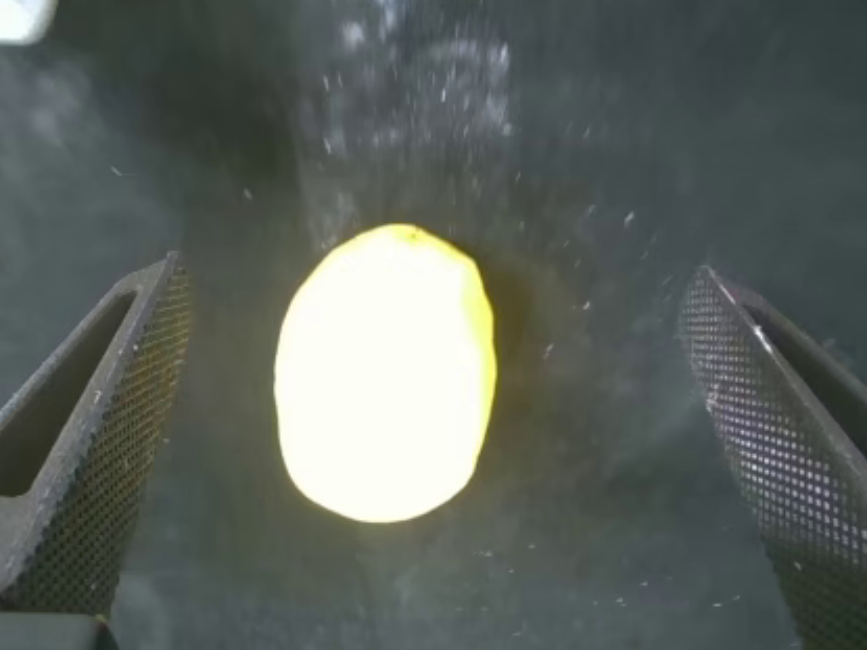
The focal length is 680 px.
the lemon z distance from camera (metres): 0.163
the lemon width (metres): 0.056
